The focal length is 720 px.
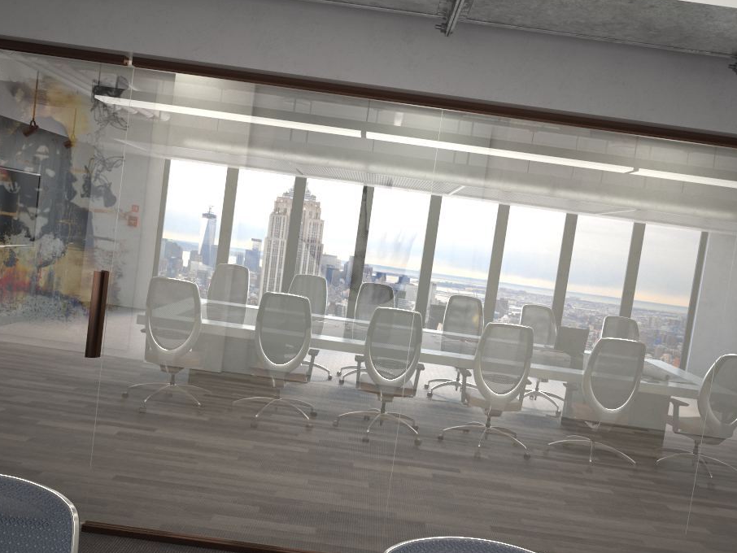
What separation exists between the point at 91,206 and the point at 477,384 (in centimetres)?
216

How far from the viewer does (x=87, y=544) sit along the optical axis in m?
3.60

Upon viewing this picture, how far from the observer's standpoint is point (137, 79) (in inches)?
142

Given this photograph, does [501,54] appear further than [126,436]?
No

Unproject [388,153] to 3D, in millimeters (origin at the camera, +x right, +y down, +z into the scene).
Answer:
(100, -617, 3625)

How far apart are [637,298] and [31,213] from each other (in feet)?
10.2

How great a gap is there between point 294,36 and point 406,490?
2340mm

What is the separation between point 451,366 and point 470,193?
0.88 m

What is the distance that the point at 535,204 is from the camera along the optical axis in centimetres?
363

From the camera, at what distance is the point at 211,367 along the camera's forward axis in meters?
3.69

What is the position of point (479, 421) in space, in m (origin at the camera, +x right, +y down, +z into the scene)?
(0.57, 0.75, 3.69)

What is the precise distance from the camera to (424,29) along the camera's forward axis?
11.4 ft

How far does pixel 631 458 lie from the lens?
3.70 m

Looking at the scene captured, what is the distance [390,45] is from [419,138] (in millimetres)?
467

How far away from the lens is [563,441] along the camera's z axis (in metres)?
3.70

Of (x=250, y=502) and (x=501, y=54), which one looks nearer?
(x=501, y=54)

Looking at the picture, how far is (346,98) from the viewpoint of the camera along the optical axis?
3613mm

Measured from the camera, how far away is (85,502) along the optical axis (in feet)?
12.3

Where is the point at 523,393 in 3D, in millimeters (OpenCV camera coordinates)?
(794, 598, 3684)

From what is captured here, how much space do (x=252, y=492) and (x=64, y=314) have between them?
1.33 m
